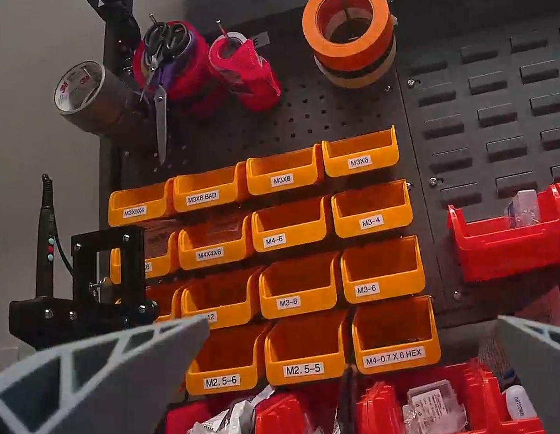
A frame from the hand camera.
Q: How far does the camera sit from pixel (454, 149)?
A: 57.5 cm.
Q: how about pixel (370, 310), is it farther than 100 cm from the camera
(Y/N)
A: N.
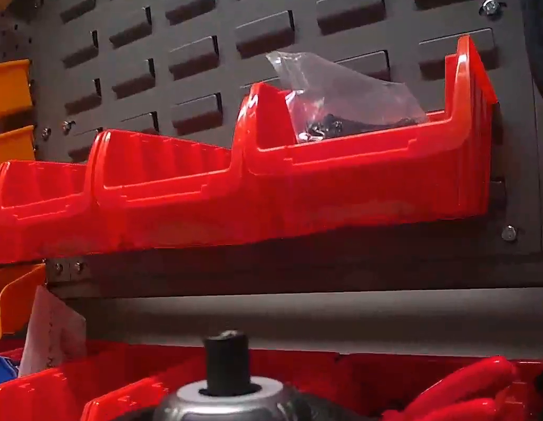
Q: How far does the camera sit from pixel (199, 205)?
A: 26.9 cm.
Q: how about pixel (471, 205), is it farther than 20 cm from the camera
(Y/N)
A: Y.
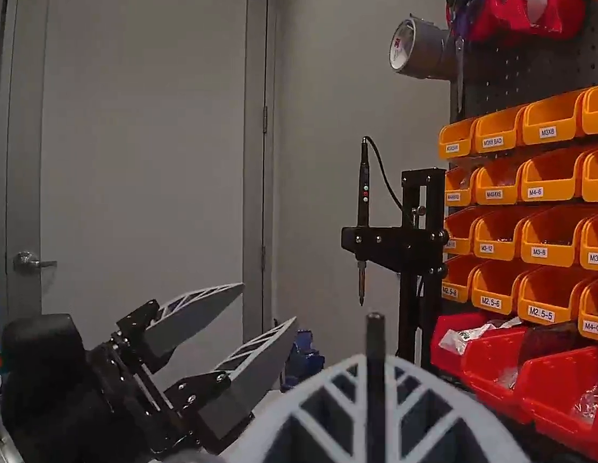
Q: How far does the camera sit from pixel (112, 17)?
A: 222.3 cm.
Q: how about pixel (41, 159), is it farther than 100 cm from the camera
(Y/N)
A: Y.
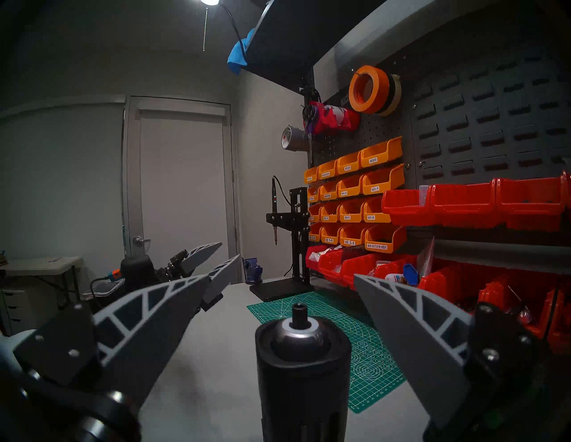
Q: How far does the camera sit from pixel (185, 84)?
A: 211.6 cm.
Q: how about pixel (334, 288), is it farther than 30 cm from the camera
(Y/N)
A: Y.
